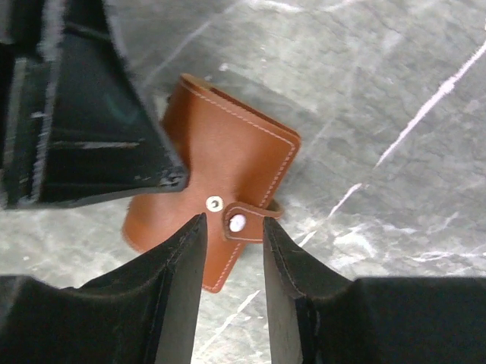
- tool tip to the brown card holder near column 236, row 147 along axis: 3.9 centimeters
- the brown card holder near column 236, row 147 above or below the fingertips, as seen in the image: above
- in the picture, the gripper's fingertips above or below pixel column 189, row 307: above
